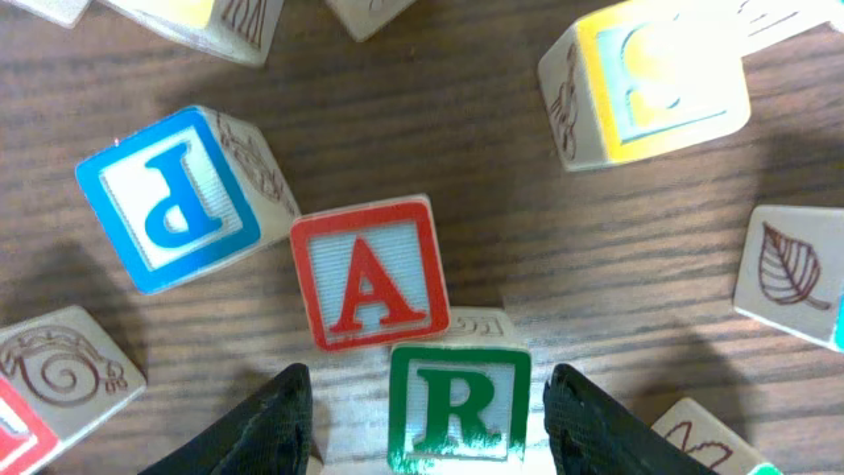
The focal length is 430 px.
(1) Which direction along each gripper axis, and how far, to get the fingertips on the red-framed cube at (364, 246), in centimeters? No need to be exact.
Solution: Left 1cm / up 3cm / forward 1cm
